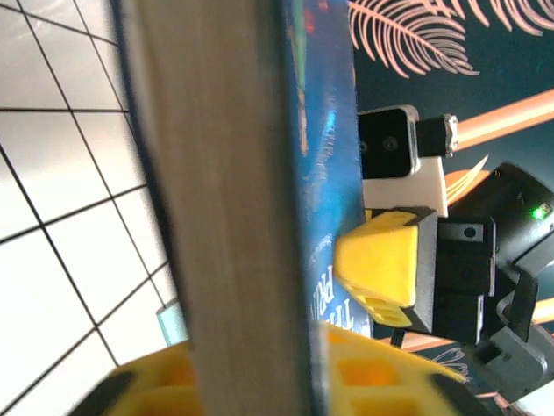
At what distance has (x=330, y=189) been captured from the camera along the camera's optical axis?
129 mm

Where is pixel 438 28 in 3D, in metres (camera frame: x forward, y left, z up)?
(0.532, -0.249, 0.276)

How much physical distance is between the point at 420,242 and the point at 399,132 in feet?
0.271

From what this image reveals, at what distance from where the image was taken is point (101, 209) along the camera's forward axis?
0.361 meters

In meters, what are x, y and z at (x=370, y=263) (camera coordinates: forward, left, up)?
(0.137, -0.037, -0.022)

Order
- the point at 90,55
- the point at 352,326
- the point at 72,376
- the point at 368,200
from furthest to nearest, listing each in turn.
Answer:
the point at 90,55 > the point at 72,376 > the point at 368,200 > the point at 352,326

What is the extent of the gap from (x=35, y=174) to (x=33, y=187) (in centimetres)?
1.3

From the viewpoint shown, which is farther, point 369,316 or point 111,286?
point 111,286

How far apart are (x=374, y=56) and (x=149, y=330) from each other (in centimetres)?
50.9

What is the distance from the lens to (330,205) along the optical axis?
129mm

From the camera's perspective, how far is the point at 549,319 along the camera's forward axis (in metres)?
0.575

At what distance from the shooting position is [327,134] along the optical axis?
0.127 meters

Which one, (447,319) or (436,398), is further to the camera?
(447,319)

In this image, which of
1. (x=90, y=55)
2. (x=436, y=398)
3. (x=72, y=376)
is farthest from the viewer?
(x=90, y=55)

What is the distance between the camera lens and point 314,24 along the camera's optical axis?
0.379 feet

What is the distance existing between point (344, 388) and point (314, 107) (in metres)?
0.086

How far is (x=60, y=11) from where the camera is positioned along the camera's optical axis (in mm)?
398

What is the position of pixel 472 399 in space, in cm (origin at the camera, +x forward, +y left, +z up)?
(5.7, -3.2, -3.2)

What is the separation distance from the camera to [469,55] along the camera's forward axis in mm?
534

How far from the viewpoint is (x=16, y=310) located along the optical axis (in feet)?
0.805

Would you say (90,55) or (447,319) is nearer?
(447,319)

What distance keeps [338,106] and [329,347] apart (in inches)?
3.73

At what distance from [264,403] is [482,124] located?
0.624 metres
